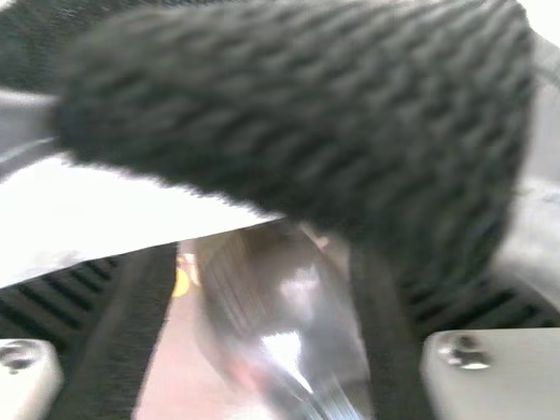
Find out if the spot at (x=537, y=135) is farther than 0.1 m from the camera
Yes
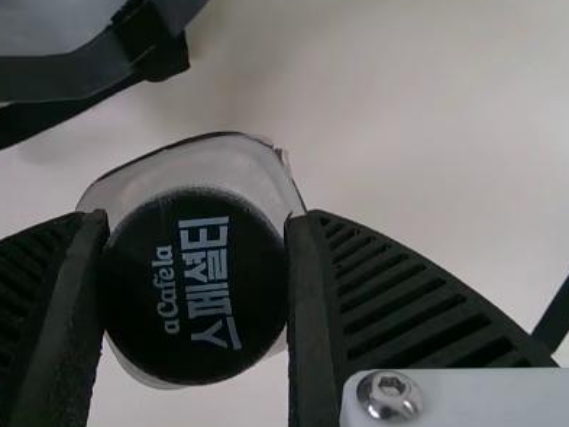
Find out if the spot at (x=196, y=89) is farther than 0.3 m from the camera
Yes
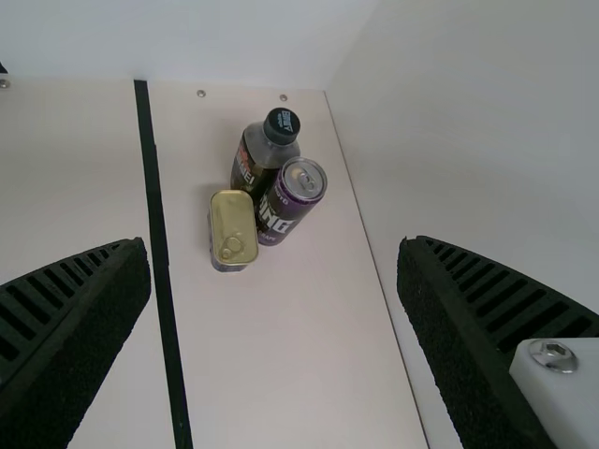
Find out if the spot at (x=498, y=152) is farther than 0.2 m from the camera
Yes
